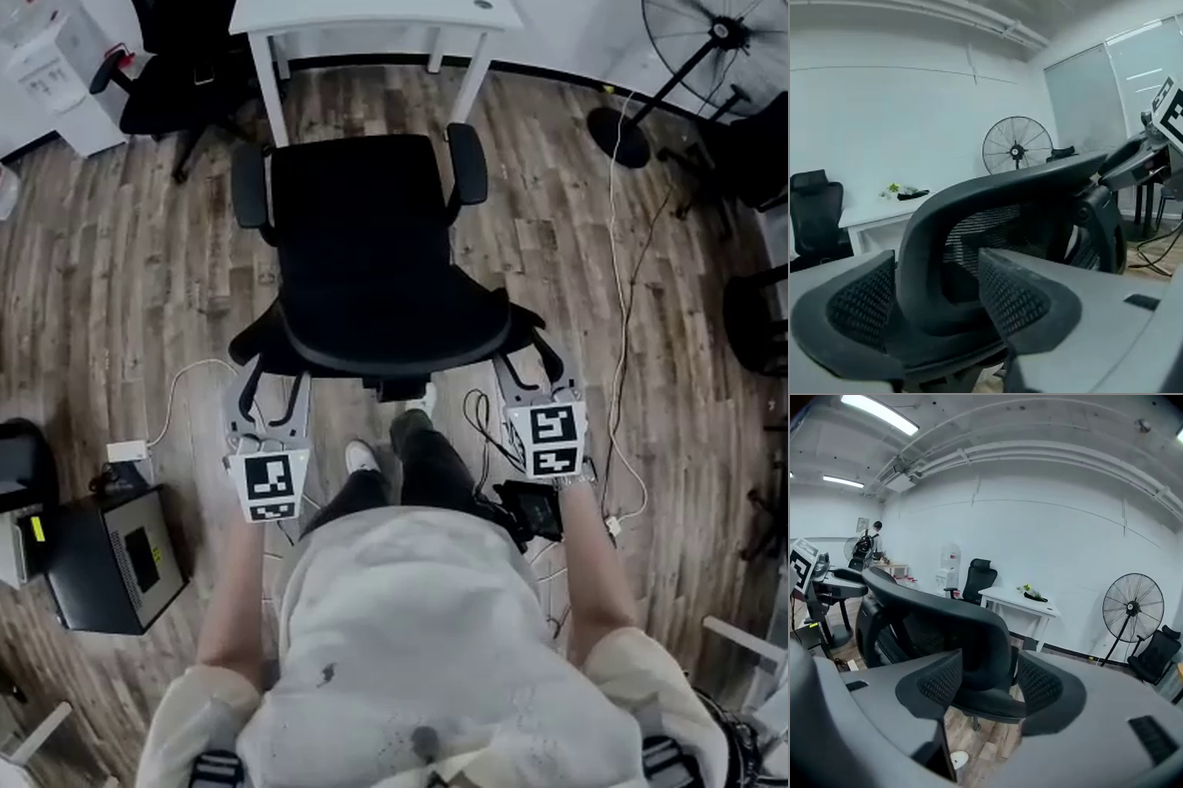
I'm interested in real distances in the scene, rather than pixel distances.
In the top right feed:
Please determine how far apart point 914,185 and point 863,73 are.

1.39 metres

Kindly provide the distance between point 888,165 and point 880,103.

0.71 metres

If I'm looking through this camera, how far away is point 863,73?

1.27 metres

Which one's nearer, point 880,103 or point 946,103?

Point 880,103

